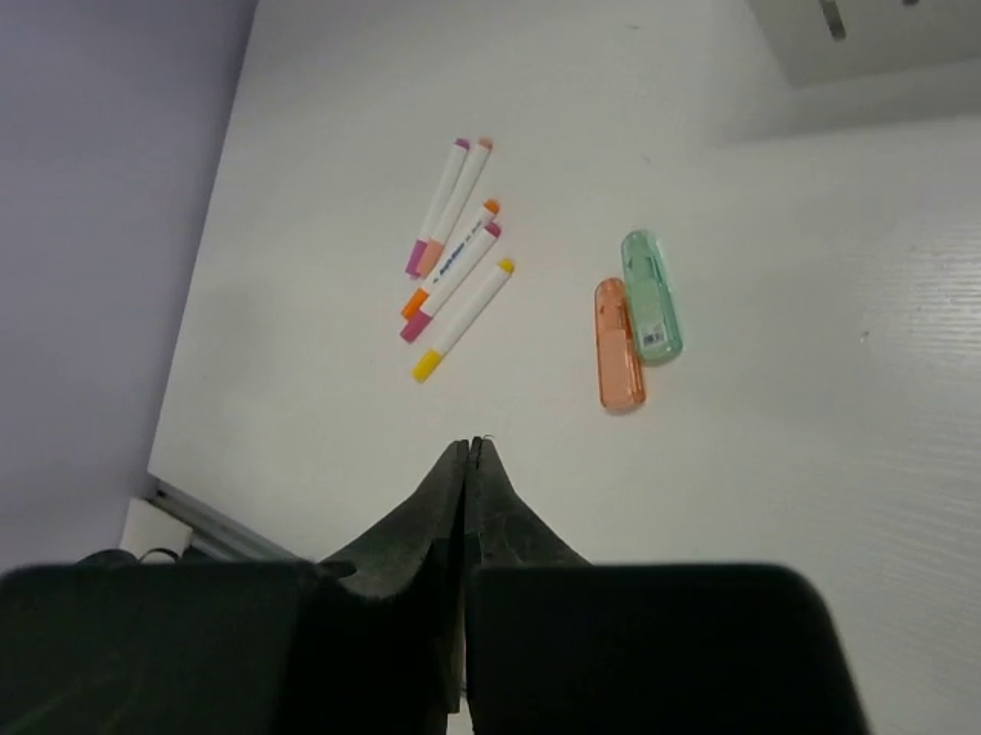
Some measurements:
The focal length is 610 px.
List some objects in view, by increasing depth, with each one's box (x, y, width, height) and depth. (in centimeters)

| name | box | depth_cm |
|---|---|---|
| green plastic case | [621, 230, 61, 134] | 34.9 |
| orange plastic case | [595, 279, 50, 131] | 36.2 |
| white marker pen | [412, 259, 103, 124] | 44.5 |
| white marker pen | [402, 199, 98, 121] | 46.4 |
| white marker pen | [400, 222, 101, 121] | 47.3 |
| white marker pen | [406, 138, 65, 139] | 50.0 |

